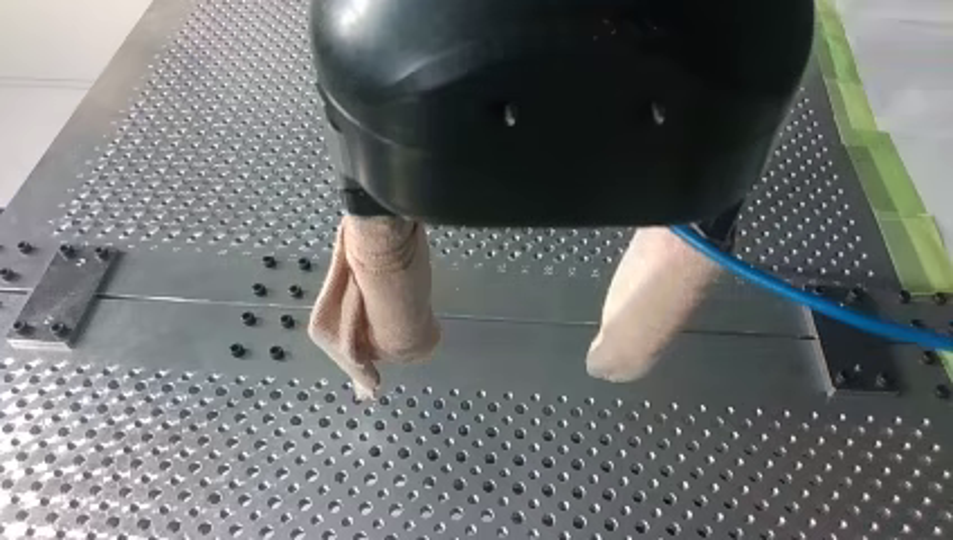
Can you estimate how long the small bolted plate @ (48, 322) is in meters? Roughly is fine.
0.10 m
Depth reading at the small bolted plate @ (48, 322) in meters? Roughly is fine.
0.53 m
